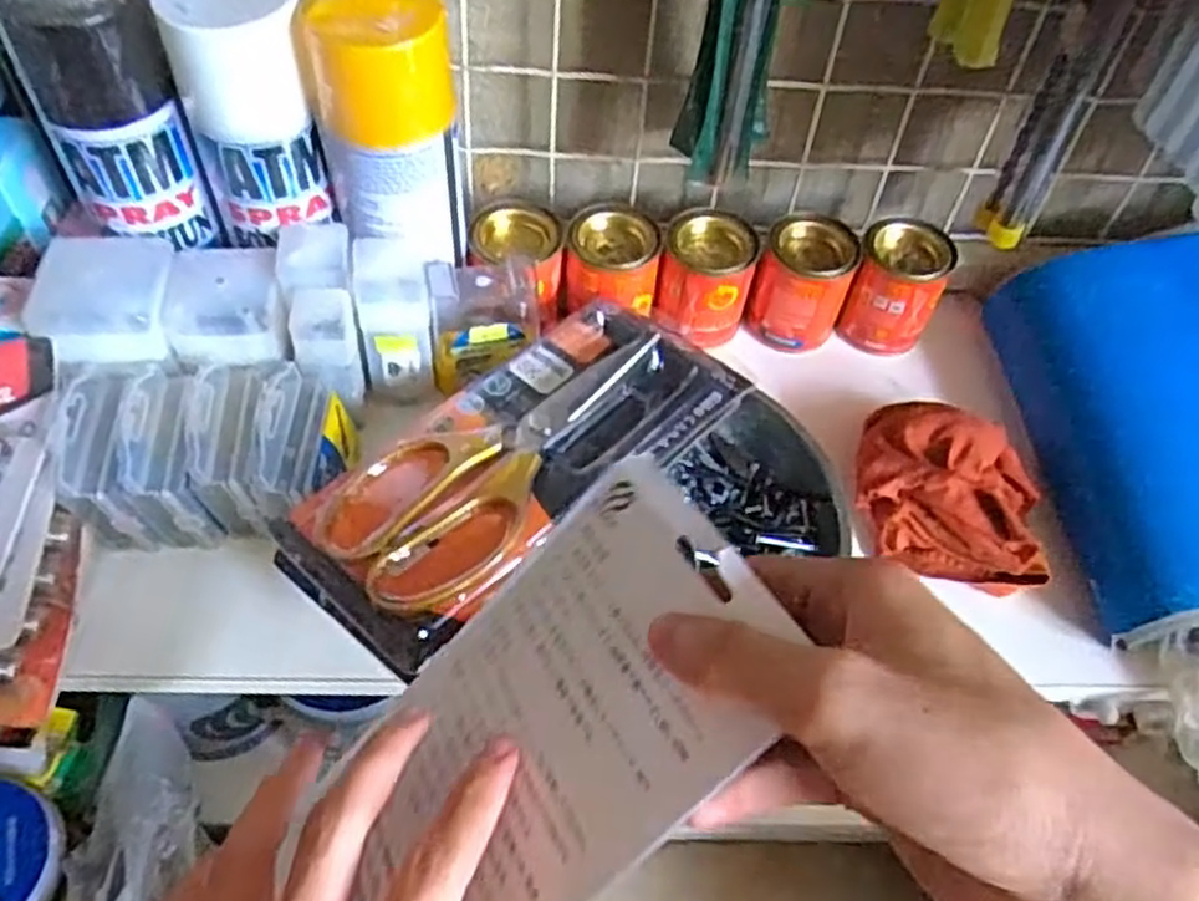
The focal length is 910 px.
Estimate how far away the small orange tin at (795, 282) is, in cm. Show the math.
Edge pixels: (824, 215), (778, 350)
Physical size parallel to the image plane ≈ 8.8 cm
Size in the image = √((824 − 778)² + (350 − 215)²) = 143 px
Depth = focal length × physical size ÷ size in the image = 910 × 8.8 ÷ 143 = 56.0 cm
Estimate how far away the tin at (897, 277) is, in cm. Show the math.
Edge pixels: (918, 219), (879, 354)
Physical size parallel to the image plane ≈ 8.7 cm
Size in the image = √((918 − 879)² + (354 − 219)²) = 141 px
Depth = focal length × physical size ÷ size in the image = 910 × 8.7 ÷ 141 = 56.1 cm
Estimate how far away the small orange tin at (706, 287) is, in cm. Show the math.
Edge pixels: (722, 211), (693, 343)
Physical size parallel to the image plane ≈ 8.2 cm
Size in the image = √((722 − 693)² + (343 − 211)²) = 135 px
Depth = focal length × physical size ÷ size in the image = 910 × 8.2 ÷ 135 = 55.3 cm
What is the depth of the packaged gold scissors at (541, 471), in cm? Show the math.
Edge pixels: (329, 613), (672, 331)
Physical size parallel to the image plane ≈ 21.7 cm
Size in the image = √((672 − 329)² + (613 − 331)²) = 444 px
Depth = focal length × physical size ÷ size in the image = 910 × 21.7 ÷ 444 = 44.5 cm
